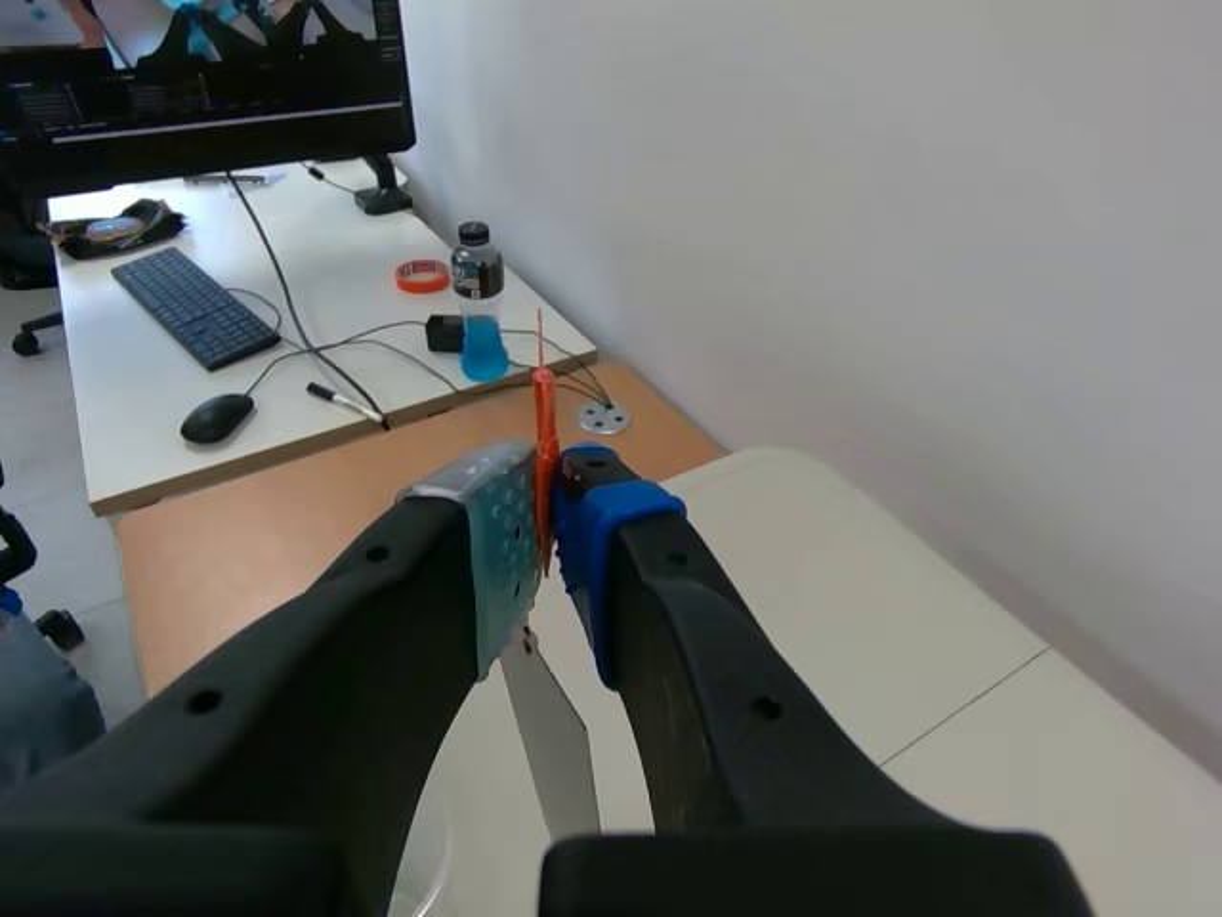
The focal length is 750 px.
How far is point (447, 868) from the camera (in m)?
0.385
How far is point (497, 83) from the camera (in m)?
1.204
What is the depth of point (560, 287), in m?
1.247
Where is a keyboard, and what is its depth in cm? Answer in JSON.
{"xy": [193, 306], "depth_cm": 118.6}
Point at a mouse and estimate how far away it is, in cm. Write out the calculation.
Location: (214, 421)
Edge pixels: (183, 436), (253, 401)
Apparent size = √((253 − 183)² + (436 − 401)²) = 78 px
Physical size ≈ 9.7 cm
Distance from the camera = focal length × physical size ÷ apparent size = 750 × 9.7 ÷ 78 = 93.3 cm
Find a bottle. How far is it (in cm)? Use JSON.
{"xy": [478, 266], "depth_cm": 96.8}
